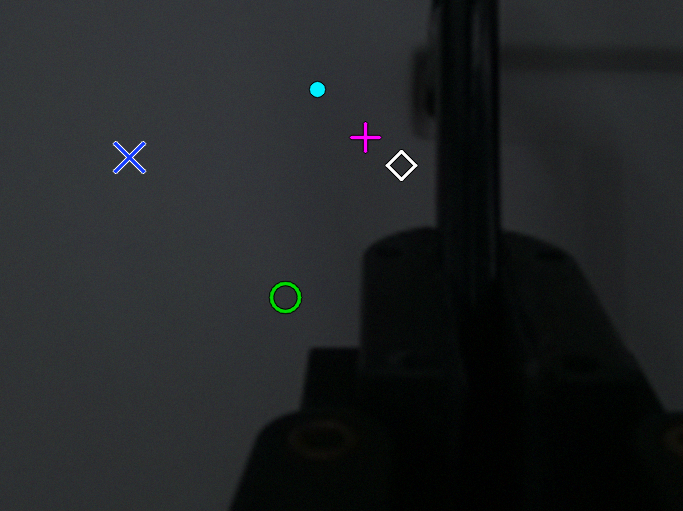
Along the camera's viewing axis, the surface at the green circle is 13.3 cm out.
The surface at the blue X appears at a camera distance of 14.1 cm.
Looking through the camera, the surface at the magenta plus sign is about 13.7 cm away.
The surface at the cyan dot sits 14.2 cm from the camera.
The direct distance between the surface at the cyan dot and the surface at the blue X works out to 3.2 cm.
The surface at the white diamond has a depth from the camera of 13.1 cm.
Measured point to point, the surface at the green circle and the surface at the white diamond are 2.7 cm apart.
